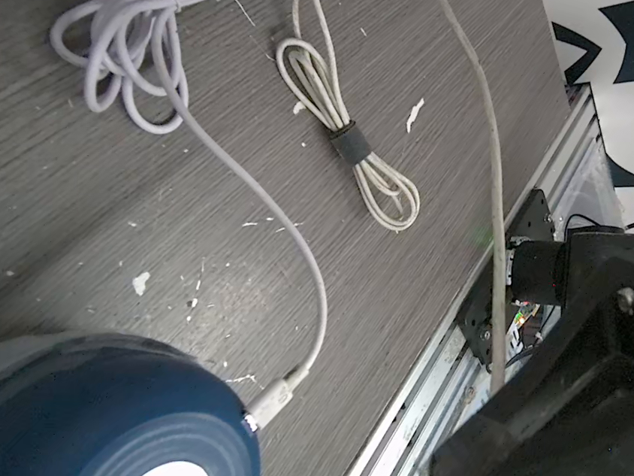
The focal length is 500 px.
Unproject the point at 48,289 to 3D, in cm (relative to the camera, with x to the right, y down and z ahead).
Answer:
(-10.9, 2.2, 26.7)

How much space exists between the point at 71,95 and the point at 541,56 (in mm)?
473

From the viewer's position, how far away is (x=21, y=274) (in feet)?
0.858

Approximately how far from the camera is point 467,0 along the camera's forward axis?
456 mm

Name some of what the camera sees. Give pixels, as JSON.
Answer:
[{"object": "white cable", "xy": [496, 219]}]

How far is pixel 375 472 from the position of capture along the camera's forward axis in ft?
1.279

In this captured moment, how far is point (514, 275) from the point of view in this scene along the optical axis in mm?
475

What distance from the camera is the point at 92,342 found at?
212 mm

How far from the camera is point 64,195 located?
0.888 ft

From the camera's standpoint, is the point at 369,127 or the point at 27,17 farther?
the point at 369,127

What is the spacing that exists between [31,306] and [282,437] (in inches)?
5.98

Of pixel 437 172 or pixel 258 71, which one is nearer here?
pixel 258 71

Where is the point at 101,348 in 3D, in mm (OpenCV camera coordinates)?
(-69, 36, 205)

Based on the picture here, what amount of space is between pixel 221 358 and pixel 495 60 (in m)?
0.368

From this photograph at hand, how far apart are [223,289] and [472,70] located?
11.81 inches

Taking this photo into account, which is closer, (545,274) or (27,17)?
(27,17)

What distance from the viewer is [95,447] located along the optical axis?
166mm

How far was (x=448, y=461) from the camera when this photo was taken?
0.314 ft
